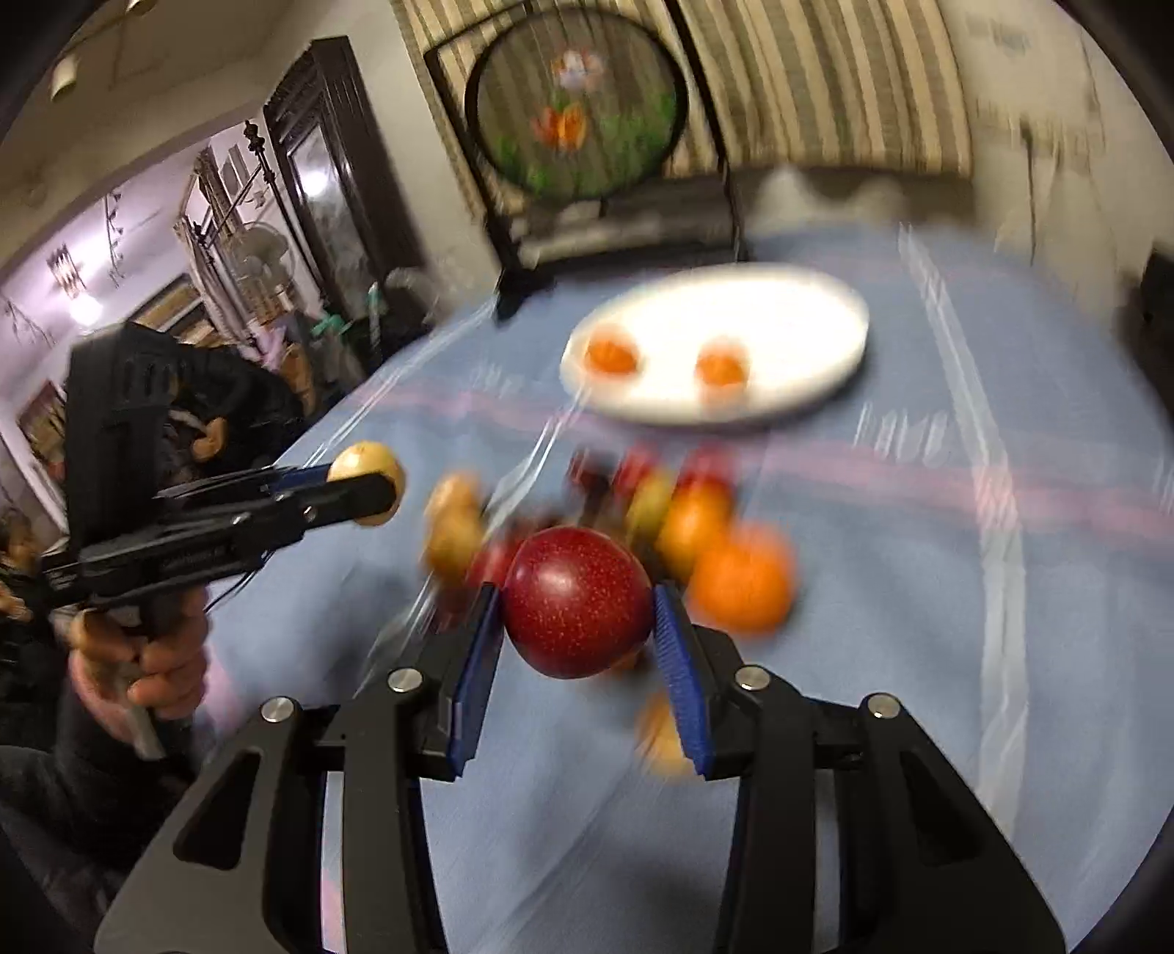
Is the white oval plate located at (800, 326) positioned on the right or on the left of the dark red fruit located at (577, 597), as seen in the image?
right

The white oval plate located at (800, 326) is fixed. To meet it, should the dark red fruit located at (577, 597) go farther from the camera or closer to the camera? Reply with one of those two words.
farther

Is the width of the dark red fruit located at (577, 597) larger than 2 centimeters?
yes

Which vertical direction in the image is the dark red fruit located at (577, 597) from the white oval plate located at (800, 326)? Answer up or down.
down

